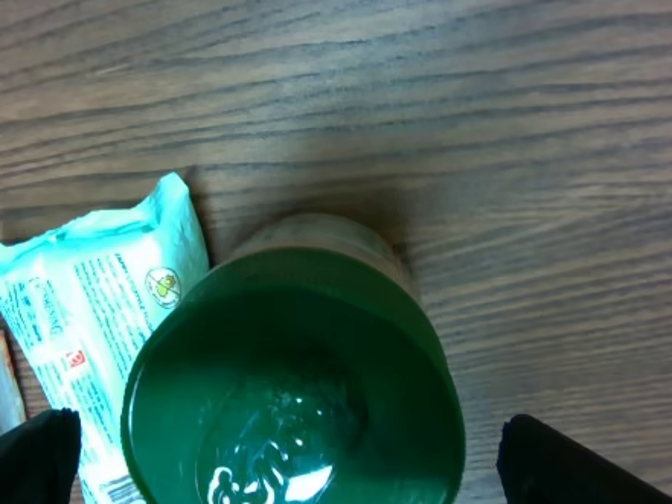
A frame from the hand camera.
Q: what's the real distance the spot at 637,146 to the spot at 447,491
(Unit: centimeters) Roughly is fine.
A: 13 cm
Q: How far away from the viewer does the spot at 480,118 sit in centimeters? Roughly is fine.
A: 16 cm
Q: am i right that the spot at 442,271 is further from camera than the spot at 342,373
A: yes
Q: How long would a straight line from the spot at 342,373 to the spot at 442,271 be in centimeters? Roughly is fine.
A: 9 cm
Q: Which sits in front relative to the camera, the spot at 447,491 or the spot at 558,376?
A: the spot at 447,491
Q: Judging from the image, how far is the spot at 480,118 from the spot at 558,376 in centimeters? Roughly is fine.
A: 9 cm
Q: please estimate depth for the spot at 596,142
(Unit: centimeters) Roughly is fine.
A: 16 cm
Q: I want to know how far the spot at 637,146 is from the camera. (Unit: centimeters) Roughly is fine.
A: 16 cm
